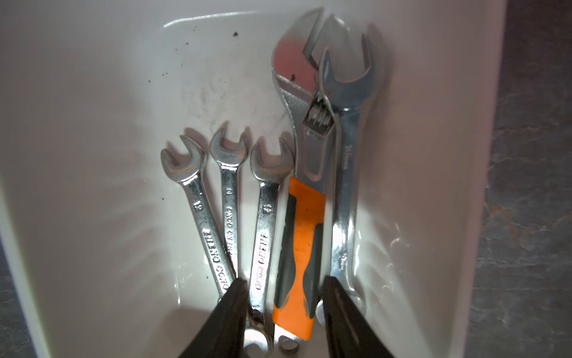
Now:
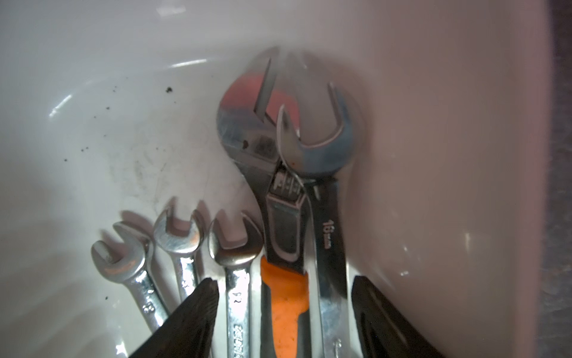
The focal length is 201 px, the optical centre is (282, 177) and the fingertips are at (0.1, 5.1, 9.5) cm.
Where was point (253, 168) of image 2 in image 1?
[296, 98]
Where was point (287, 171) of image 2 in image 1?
[322, 105]
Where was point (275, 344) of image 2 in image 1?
[294, 247]
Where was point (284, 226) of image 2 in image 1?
[312, 151]
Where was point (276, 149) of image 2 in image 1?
[316, 83]
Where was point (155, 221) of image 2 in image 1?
[211, 139]
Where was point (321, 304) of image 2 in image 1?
[333, 220]
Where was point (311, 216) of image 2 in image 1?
[336, 142]
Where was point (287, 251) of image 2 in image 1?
[312, 172]
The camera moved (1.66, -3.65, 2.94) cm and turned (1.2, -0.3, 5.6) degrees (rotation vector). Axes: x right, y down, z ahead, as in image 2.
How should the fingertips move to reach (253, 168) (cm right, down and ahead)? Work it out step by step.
In image 1: (296, 98)
Lens distortion: small, but non-square pixels can throw off triangulation
Estimated depth ≈ 9.1 cm
Right of the camera = (x - centre x) · depth / focal length = (253 - 282) · 9.1 / 201 = -1.3 cm
Down from the camera = (y - centre y) · depth / focal length = (168 - 177) · 9.1 / 201 = -0.4 cm
Offset = (right, down, depth) - fingertips = (-1.3, -0.4, 9.1) - (0.1, 5.1, 9.5) = (-1.4, -5.5, -0.4) cm
Would closing now pinch that exact spot? no
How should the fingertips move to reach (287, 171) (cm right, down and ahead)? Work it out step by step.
In image 1: (322, 105)
Lens distortion: small, but non-square pixels can throw off triangulation
Estimated depth ≈ 8.8 cm
Right of the camera = (x - centre x) · depth / focal length = (287 - 282) · 8.8 / 201 = 0.2 cm
Down from the camera = (y - centre y) · depth / focal length = (171 - 177) · 8.8 / 201 = -0.3 cm
Offset = (right, down, depth) - fingertips = (0.2, -0.3, 8.8) - (0.1, 5.1, 9.5) = (0.1, -5.4, -0.7) cm
Would closing now pinch that exact spot? no
